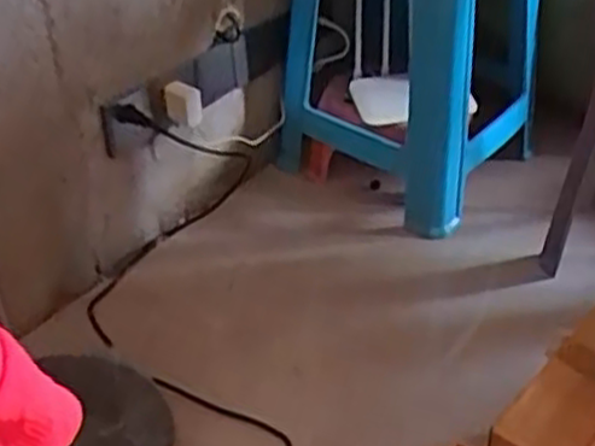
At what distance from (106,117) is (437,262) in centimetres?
52.6

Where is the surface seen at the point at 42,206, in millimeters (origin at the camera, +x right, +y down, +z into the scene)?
(-324, -22, 1140)

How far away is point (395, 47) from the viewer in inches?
52.20

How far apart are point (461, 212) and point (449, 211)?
5.1cm

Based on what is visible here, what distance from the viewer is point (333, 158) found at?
141.1 cm

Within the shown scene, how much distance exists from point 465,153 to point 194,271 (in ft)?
1.459

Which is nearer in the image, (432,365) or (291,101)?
(432,365)

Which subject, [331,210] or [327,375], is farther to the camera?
[331,210]

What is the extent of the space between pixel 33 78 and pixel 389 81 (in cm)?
56.0

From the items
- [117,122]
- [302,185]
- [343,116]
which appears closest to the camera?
[117,122]

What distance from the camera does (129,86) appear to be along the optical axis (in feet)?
3.861

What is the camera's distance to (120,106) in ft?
3.825

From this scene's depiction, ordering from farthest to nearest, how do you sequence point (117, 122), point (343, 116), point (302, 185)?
point (302, 185) → point (343, 116) → point (117, 122)

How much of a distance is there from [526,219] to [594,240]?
117 millimetres

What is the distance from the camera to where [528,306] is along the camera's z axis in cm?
121.5

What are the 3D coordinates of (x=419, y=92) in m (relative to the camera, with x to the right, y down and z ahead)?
(0.181, -0.194, 1.248)

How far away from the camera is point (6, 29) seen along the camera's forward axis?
3.250 ft

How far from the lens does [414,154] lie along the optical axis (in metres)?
1.294

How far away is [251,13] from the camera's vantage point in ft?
4.166

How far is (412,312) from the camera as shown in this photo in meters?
1.239

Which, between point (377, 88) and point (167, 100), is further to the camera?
point (377, 88)

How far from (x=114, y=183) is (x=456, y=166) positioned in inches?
19.59

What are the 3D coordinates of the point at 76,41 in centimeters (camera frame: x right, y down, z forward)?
(-26.6, -22.1, 106.2)
